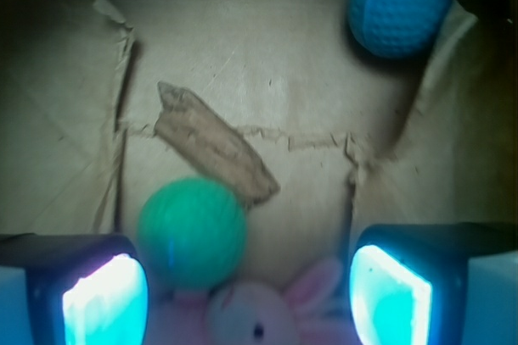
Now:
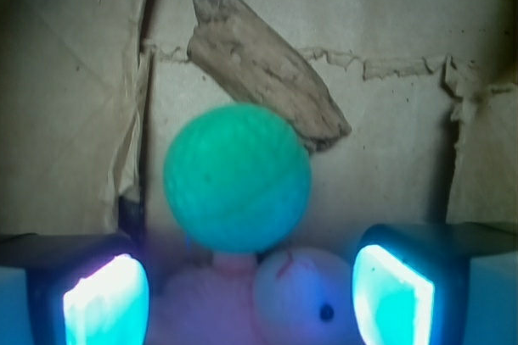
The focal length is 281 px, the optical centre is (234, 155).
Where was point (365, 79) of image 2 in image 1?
[290, 150]
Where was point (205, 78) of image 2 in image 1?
[167, 149]
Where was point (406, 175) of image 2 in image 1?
[322, 221]
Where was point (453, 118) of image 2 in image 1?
[350, 180]
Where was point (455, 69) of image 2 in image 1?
[354, 142]
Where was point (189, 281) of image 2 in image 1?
[157, 314]
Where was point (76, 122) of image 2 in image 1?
[59, 184]
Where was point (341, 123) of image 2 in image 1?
[271, 185]
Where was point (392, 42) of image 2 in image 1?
[309, 122]
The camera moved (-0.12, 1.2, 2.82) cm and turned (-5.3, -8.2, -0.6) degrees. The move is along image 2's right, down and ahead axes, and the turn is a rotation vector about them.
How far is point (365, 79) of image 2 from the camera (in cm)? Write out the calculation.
Same point in image 1: (290, 150)
Lens distortion: small
Without the rotation = (290, 150) rotated by (5.3, 8.2, 0.6) degrees = (334, 124)
Parallax in y = 124 - 79 = 45 px
Pixels from centre = 124 - 155 = -31 px
Depth = (focal length * move down - pixels from centre * move ahead) / parallax = (281 * 1.2 - (-31) * 2.82) / 45 = (337.2 - (-87.42)) / 45 = 424.62 / 45 = 9.4 cm
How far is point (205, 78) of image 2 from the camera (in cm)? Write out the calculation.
Same point in image 1: (167, 149)
Lens distortion: small
Without the rotation = (167, 149) rotated by (5.3, 8.2, 0.6) degrees = (208, 123)
Parallax in y = 123 - 78 = 45 px
Pixels from centre = 123 - 155 = -32 px
Depth = (focal length * move down - pixels from centre * move ahead) / parallax = (281 * 1.2 - (-32) * 2.82) / 45 = (337.2 - (-90.24)) / 45 = 427.44 / 45 = 9.5 cm
